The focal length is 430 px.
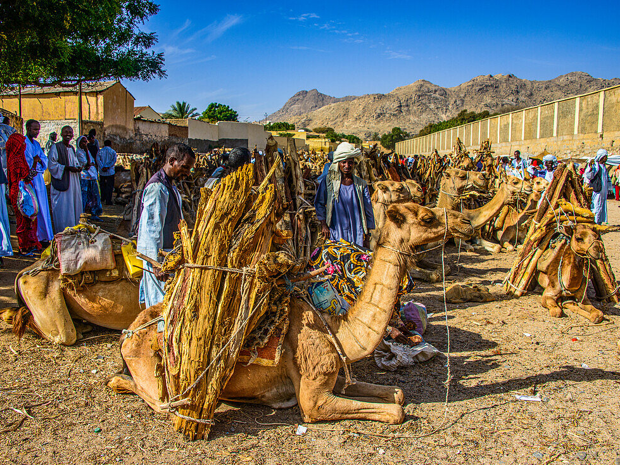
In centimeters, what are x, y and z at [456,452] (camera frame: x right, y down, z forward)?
(98, 147, 288)

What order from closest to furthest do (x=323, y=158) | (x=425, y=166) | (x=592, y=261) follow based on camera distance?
(x=592, y=261) < (x=425, y=166) < (x=323, y=158)

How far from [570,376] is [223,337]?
10.9 ft

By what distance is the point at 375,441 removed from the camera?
2.94 meters

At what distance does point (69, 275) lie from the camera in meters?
4.18

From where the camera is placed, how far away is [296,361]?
3030 millimetres

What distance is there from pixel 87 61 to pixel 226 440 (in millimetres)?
14950

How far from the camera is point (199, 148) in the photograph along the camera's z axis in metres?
36.2

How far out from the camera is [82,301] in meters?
4.28

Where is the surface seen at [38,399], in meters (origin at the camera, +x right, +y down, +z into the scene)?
(-2.16, 1.33, 3.34)

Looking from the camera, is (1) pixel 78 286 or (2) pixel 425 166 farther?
(2) pixel 425 166

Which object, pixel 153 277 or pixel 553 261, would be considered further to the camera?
pixel 553 261

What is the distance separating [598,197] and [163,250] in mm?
13359

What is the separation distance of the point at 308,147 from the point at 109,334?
49.6 m

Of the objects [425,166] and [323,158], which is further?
[323,158]

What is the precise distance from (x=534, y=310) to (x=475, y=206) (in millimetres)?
5743

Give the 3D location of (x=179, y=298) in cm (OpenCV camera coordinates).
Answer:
(-92, 46, 297)

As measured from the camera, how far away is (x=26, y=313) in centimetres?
426

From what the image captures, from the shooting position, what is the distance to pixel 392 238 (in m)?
3.10

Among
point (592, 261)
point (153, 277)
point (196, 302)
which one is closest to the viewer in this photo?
point (196, 302)

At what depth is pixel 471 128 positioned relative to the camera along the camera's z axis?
1735 inches

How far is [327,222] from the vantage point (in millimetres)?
5663

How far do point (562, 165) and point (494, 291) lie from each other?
218 cm
